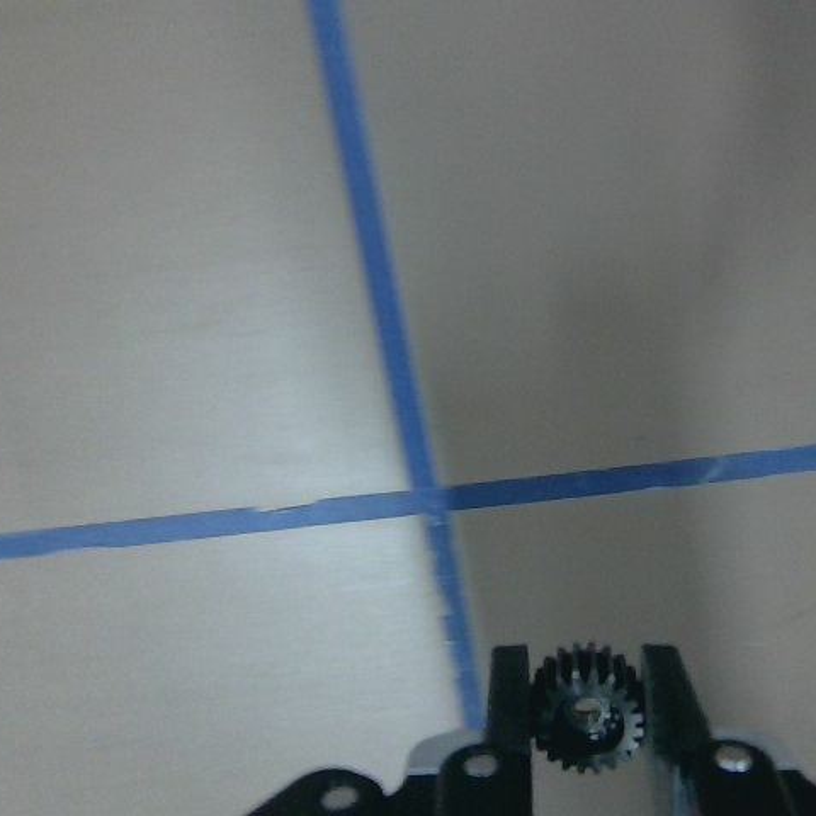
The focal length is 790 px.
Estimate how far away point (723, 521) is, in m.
0.315
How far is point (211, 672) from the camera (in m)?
0.341
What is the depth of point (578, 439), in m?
0.306
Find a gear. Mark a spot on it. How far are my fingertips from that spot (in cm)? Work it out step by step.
Where the fingertips would meet: pixel (584, 693), depth ≈ 16.0 cm
Gear: pixel (589, 713), depth ≈ 13.3 cm
Forward = object depth - fingertip depth = 13.3 - 16.0 = -2.7 cm
Right of the fingertips ≈ -0.1 cm
Down from the fingertips ≈ -0.7 cm
Total distance = sqrt(forward^2 + right^2 + down^2) = sqrt((-2.7)^2 + (-0.1)^2 + (-0.7)^2) = 2.8 cm
